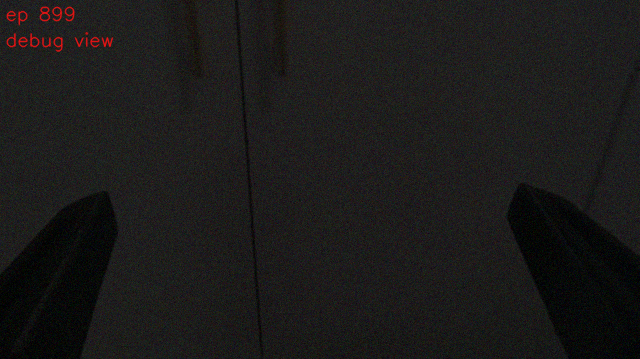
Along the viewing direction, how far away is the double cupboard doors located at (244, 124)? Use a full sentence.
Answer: The camera is separated from the double cupboard doors located at (244, 124) by 59.3 cm.
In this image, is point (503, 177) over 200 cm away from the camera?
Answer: No
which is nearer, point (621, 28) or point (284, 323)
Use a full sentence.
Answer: Of the two, point (621, 28) and point (284, 323), the one nearest the camera is point (621, 28).
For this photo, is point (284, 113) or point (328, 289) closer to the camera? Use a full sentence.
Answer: Of the two, point (284, 113) and point (328, 289), the one nearest the camera is point (284, 113).
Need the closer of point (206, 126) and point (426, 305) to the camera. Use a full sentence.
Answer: Between point (206, 126) and point (426, 305), the one more in the foreground is point (206, 126).
